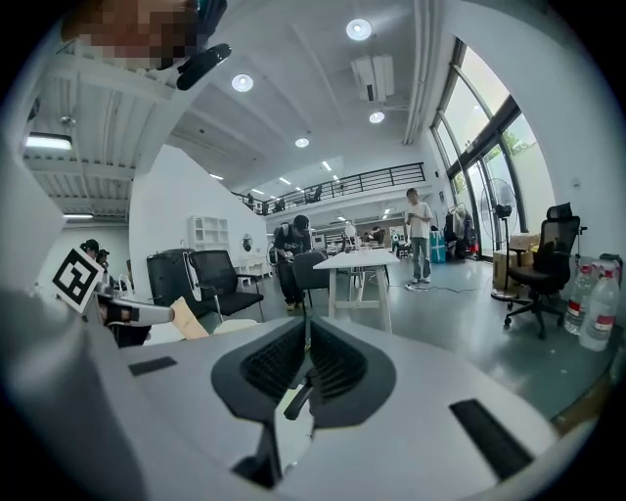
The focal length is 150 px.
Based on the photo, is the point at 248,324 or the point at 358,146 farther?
the point at 358,146

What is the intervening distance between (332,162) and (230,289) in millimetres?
6921

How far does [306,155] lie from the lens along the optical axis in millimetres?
6255

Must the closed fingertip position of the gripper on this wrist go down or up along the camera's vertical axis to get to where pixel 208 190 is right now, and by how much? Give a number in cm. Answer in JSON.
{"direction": "up", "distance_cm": 148.7}

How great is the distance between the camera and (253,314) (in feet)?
6.319

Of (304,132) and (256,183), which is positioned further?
(256,183)

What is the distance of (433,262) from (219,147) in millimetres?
8991

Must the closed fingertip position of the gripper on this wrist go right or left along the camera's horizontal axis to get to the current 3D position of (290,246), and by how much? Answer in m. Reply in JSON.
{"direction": "left", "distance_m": 0.268}

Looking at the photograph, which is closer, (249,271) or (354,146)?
(249,271)

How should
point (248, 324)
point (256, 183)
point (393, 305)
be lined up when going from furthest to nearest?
point (256, 183)
point (393, 305)
point (248, 324)

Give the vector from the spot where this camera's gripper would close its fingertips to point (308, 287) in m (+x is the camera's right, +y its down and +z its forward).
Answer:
(-0.029, 0.410, 1.495)

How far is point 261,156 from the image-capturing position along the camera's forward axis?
6.271 m

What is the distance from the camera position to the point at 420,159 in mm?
4469

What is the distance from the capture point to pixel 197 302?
1.769 metres

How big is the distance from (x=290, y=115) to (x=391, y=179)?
4.534m

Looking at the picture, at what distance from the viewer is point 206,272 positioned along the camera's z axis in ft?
4.393

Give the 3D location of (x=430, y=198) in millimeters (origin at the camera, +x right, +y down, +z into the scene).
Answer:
(4366, -1735, 4428)

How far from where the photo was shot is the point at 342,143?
5.542m

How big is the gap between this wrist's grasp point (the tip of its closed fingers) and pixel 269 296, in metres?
2.986

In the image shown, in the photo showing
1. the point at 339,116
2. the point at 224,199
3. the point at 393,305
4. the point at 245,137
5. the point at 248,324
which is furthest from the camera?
the point at 245,137

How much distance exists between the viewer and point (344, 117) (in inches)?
176.60

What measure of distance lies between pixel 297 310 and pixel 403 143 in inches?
271.26

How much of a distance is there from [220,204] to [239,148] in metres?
3.909

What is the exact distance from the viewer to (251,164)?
6671 mm

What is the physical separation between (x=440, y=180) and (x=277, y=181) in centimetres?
750.0

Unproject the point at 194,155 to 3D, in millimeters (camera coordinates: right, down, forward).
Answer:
(-5235, -4024, 4927)

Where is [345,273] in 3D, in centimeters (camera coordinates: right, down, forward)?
(90.2, 74.6, 383.0)
